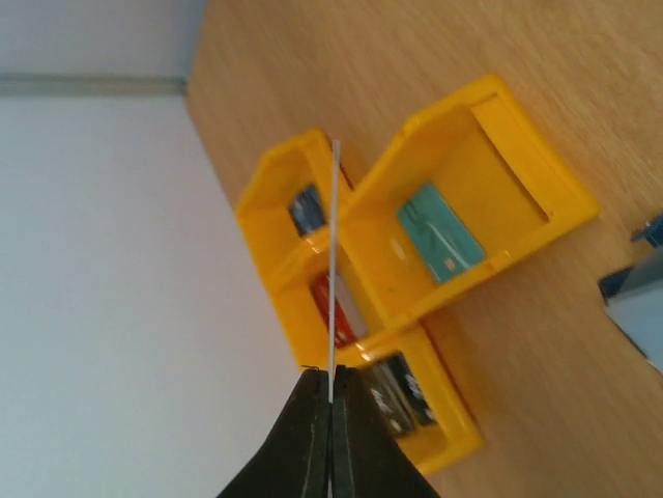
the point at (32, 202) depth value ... 61.0 cm.
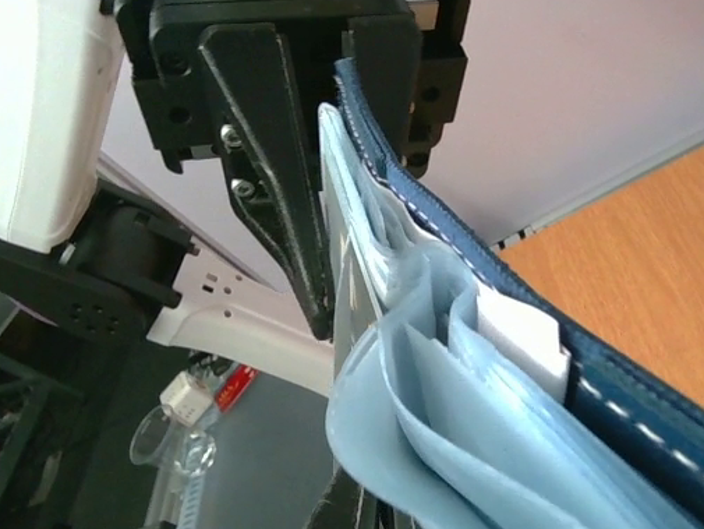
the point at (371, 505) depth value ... 7.3 cm.
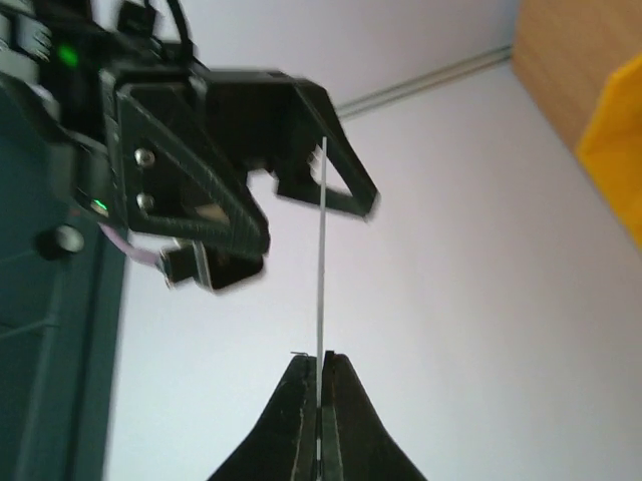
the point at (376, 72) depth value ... 84.8 cm.
